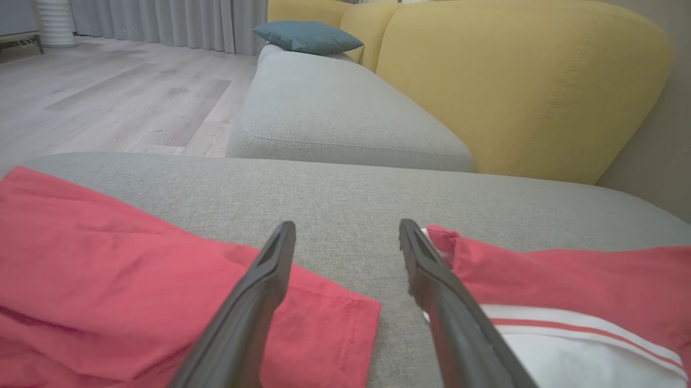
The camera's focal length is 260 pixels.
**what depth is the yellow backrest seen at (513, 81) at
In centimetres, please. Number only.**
57.1

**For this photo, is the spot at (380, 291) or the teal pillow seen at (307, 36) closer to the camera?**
spot at (380, 291)

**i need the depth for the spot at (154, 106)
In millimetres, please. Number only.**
1371

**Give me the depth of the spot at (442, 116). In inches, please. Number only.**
32.2

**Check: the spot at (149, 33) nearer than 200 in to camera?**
Yes

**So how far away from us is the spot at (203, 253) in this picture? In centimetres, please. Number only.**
14.2

